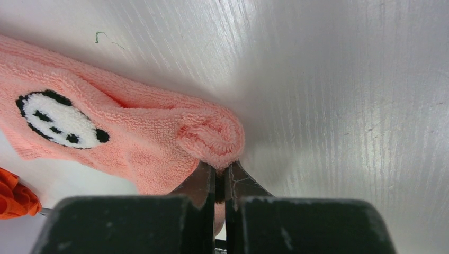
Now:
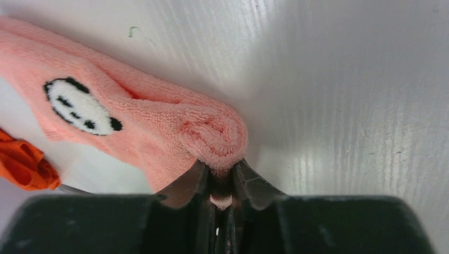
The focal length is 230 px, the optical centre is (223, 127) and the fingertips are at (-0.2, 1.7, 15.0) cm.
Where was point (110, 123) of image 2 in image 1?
[96, 135]
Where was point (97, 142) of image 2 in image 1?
[80, 156]
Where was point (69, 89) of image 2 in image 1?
[47, 103]
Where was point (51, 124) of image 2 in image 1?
[24, 141]
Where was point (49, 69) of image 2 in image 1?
[24, 83]
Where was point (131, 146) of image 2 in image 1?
[119, 157]
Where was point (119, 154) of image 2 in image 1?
[105, 167]
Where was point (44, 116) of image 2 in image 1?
[17, 133]
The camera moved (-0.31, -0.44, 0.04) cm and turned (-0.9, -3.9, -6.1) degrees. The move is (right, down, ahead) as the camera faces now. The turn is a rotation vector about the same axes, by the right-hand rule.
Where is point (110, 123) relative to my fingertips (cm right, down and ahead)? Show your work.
Match in image 1: (96, 135)
Lens distortion: small
Corrected for the turn = (96, 135) rotated by (0.9, 3.9, 6.1) degrees = (116, 119)
Shift in x = 116 − 110 = 6 px, too small to triangulate
Depth ≈ 16.1 cm
Right of the camera = (x − centre x) × depth ÷ focal length = (110 − 223) × 16.1 ÷ 230 = -7.9 cm
Down from the camera = (y − centre y) × depth ÷ focal length = (123 − 127) × 16.1 ÷ 230 = -0.3 cm
From the fingertips = (right, down, depth) − fingertips = (-7.9, -0.3, 16.1) − (-0.2, 1.7, 15.0) = (-7.7, -2.0, 1.1) cm
Between the fingers? no
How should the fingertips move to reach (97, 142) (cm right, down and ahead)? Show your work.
Match in image 1: (80, 156)
Lens distortion: small
Corrected for the turn = (80, 156) rotated by (0.9, 3.9, 6.1) degrees = (99, 137)
Shift in y = 137 − 142 = -5 px, too small to triangulate
Depth ≈ 19.3 cm
Right of the camera = (x − centre x) × depth ÷ focal length = (97 − 223) × 19.3 ÷ 230 = -10.6 cm
Down from the camera = (y − centre y) × depth ÷ focal length = (142 − 127) × 19.3 ÷ 230 = 1.3 cm
From the fingertips = (right, down, depth) − fingertips = (-10.6, 1.3, 19.3) − (-0.2, 1.7, 15.0) = (-10.4, -0.4, 4.3) cm
Between the fingers? no
